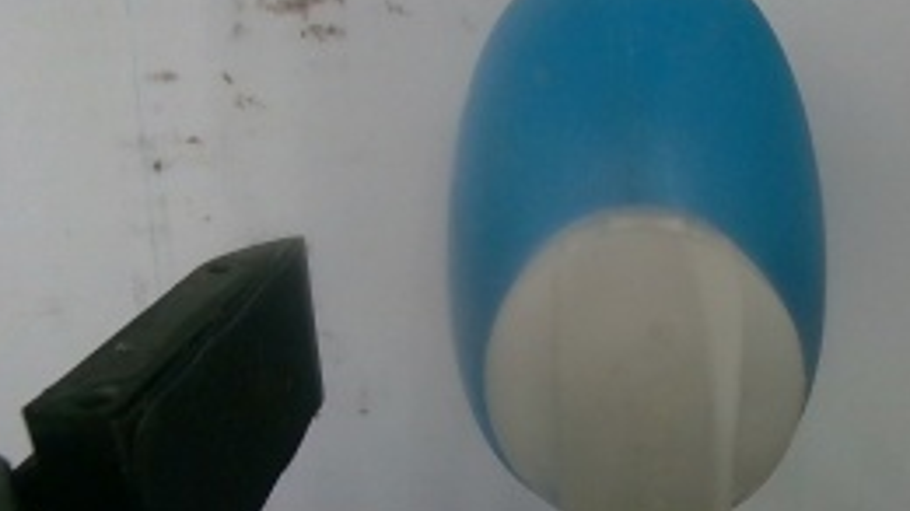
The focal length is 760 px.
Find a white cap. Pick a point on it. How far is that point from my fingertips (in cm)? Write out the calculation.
Where the fingertips would meet: pixel (629, 270), depth ≈ 11.2 cm
White cap: pixel (638, 390), depth ≈ 6.9 cm
Forward = object depth − fingertip depth = 6.9 − 11.2 = -4.3 cm
Right of the fingertips ≈ -0.3 cm
Down from the fingertips ≈ 0.8 cm
Total distance = √(forward² + right² + down²) = √((-4.3)² + (-0.3)² + 0.8²) = 4.4 cm
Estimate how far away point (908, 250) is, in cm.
26.1
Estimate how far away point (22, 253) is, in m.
0.280
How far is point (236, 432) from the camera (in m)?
0.075
